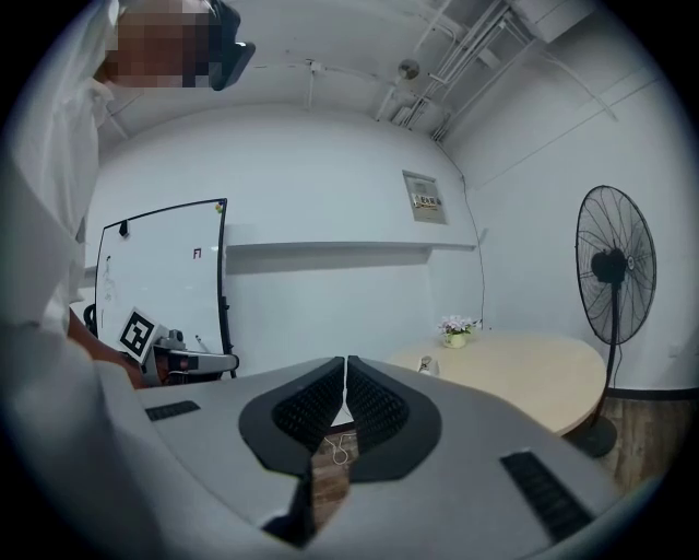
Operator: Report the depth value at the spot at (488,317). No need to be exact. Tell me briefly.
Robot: Its depth is about 5 ft.
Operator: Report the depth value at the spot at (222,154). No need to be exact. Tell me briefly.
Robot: Its depth is about 3 ft.
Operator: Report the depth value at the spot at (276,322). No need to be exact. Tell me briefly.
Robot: Its depth is about 3 ft.
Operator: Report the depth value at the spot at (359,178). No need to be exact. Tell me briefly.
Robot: Its depth is about 4 ft.
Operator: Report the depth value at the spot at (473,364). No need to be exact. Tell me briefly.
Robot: Its depth is about 2 ft.
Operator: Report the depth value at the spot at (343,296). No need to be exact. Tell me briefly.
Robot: Its depth is about 4 ft.
